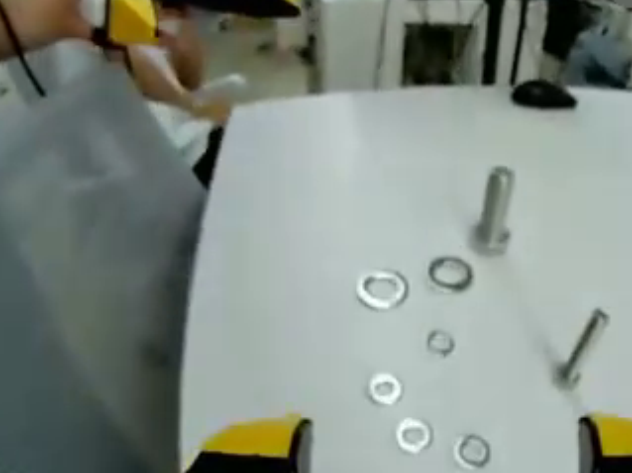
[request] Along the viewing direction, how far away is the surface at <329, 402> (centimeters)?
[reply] approximately 22.1 centimeters
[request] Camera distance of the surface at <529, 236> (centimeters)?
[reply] approximately 31.2 centimeters
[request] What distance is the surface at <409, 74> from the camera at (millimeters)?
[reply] approximately 2534 millimeters
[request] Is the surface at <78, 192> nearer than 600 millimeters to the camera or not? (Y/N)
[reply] Y
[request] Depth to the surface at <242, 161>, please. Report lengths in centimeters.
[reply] approximately 46.3 centimeters
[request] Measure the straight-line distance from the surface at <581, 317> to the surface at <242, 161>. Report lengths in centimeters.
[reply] approximately 37.1 centimeters
